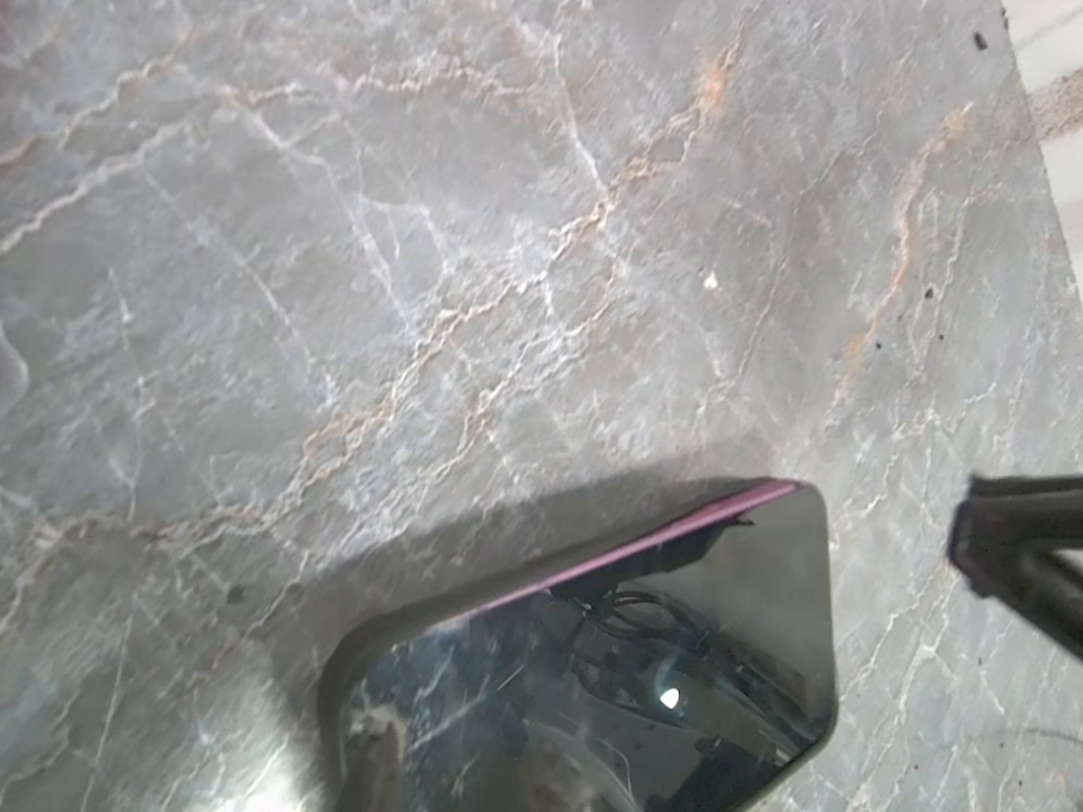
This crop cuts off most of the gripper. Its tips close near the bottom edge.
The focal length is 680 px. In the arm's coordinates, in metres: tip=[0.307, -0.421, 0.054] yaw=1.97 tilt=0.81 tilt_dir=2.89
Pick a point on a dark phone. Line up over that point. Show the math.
Dark phone: at (648, 658)
Going straight down, the gripper lands at: (346, 699)
Offset right in the picture ≈ 0.076 m
Offset up in the picture ≈ -0.002 m
Picture right, in the arm's axes = (cos(yaw), sin(yaw)) = (cos(1.97), sin(1.97)) = (-0.389, 0.921)
Picture up, in the arm's axes = (-sin(yaw), cos(yaw)) = (-0.921, -0.389)
Move = offset right × picture right + offset up × picture up = 0.076 × (-0.389, 0.921) + (-0.002) × (-0.921, -0.389) = (-0.028, 0.071) m
Target = tip + move = (0.307, -0.421) + (-0.028, 0.071) = (0.279, -0.350) m
Length of the move = √((-0.028)² + 0.071²) = 0.076 m
Lined up before the move (within 0.02 m)? 0.076 ≥ 0.02, so no
